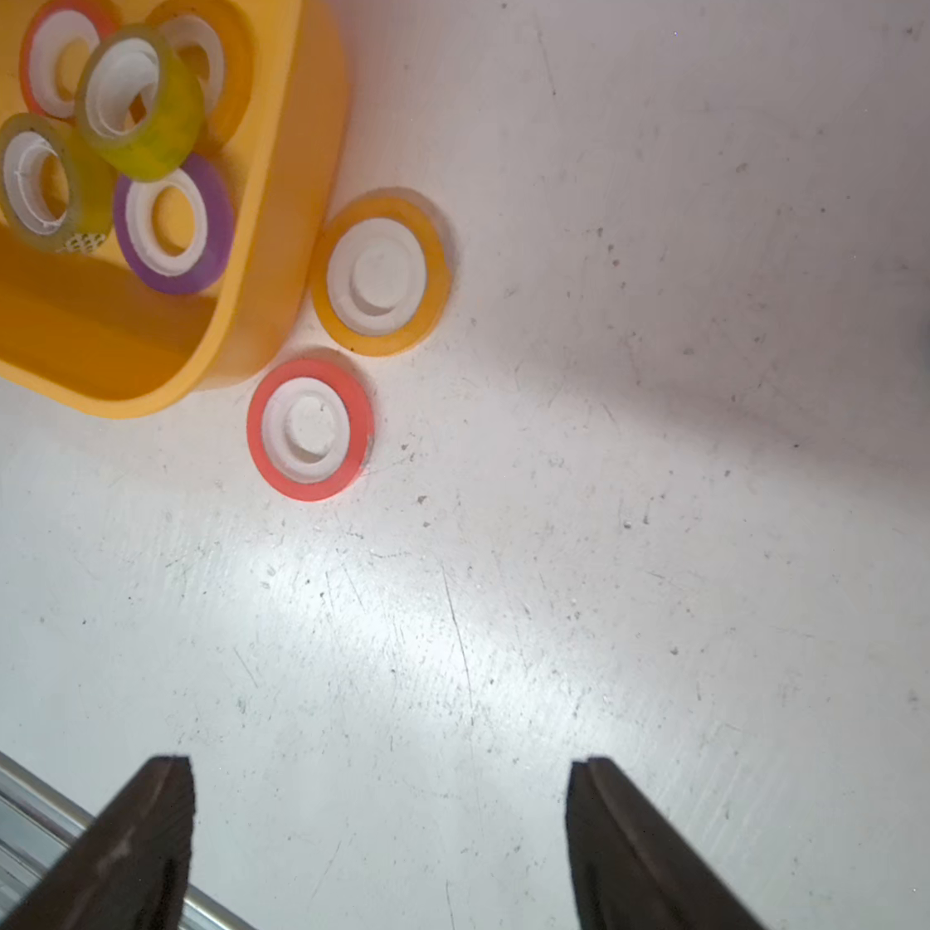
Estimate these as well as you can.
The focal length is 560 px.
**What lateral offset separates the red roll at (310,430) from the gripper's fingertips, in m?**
left: 0.038

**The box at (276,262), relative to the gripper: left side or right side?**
left

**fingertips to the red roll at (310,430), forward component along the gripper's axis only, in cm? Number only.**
15.1

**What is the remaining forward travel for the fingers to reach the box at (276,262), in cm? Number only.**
13.5

